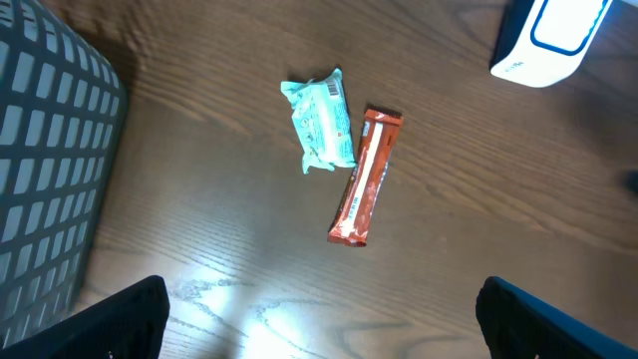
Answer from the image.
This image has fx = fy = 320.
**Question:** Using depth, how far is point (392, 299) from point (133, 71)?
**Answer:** about 45.1 cm

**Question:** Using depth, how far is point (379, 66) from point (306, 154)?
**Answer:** about 15.6 cm

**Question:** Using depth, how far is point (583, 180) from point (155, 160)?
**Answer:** about 59.7 cm

